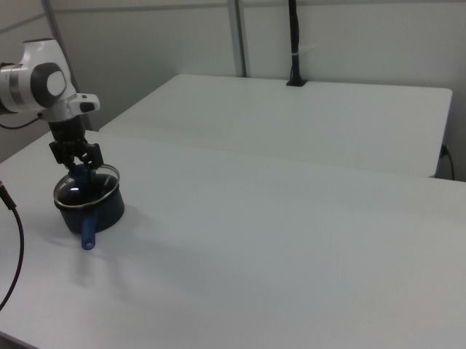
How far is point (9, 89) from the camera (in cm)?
88.5
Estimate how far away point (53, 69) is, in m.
0.928
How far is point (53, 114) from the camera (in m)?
1.007
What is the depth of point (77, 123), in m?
1.049
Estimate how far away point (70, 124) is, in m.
1.036
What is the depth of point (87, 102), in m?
1.030
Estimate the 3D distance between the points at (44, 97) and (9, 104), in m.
0.072
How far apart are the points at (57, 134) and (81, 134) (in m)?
0.054
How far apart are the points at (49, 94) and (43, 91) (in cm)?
1.4
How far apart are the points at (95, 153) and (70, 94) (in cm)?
14.9
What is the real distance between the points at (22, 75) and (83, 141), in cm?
22.9
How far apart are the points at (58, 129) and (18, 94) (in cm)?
15.8
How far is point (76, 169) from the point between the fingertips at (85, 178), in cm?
3.5
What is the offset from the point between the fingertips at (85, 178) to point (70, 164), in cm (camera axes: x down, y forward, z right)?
-3.6, -1.1, -3.4
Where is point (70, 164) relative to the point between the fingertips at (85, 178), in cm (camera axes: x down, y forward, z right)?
-3.6, -1.3, -3.5
